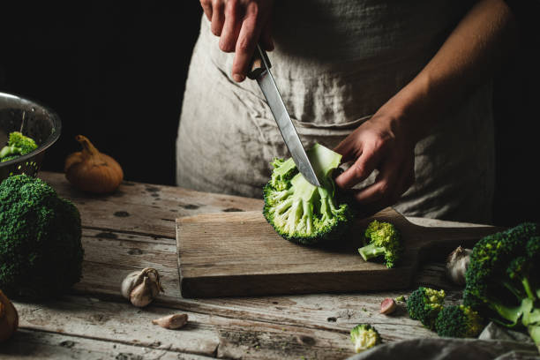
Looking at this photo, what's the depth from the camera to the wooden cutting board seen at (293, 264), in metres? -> 1.084
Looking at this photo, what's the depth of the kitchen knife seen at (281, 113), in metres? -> 1.099
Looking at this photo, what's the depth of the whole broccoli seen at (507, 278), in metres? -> 0.973
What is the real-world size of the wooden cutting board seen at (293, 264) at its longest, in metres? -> 0.437
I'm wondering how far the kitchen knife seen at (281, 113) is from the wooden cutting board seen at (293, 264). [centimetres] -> 20.6
